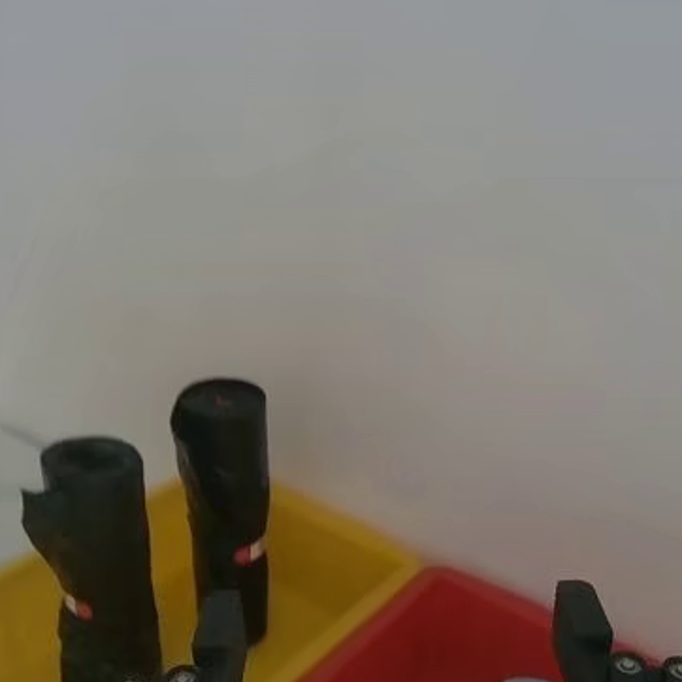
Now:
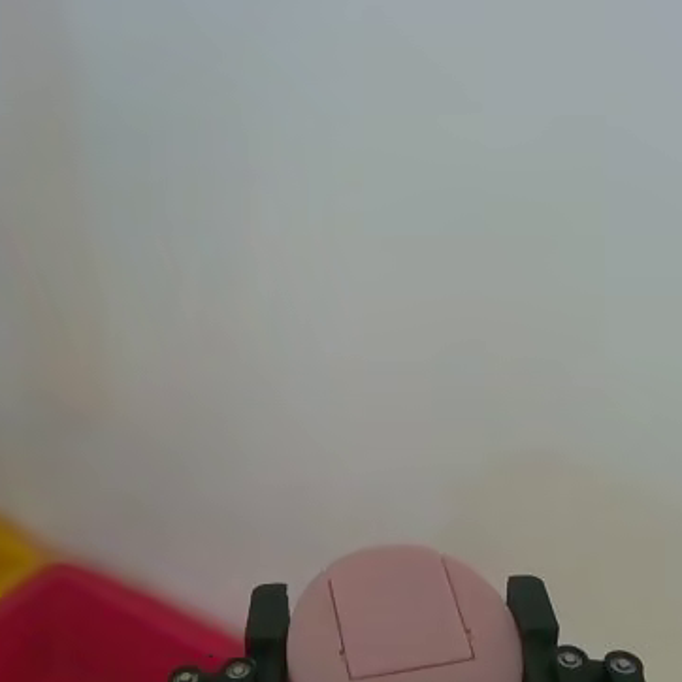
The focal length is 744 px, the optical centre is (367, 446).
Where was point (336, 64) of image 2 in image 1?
out of view
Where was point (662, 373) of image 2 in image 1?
out of view
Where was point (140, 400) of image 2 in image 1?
[512, 410]
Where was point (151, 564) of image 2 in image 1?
[513, 568]
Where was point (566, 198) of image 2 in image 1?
out of view
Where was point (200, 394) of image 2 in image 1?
[578, 401]
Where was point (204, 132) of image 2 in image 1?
[601, 151]
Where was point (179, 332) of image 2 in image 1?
[560, 342]
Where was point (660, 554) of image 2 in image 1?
out of view
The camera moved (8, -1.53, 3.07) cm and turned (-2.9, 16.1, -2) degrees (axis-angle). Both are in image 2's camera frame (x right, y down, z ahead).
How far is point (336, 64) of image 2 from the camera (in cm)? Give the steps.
Match in image 1: out of view, so can't triangulate
Depth ≈ 26.4 cm
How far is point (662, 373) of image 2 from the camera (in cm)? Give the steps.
Match in image 1: out of view, so can't triangulate
Depth ≈ 26.1 cm
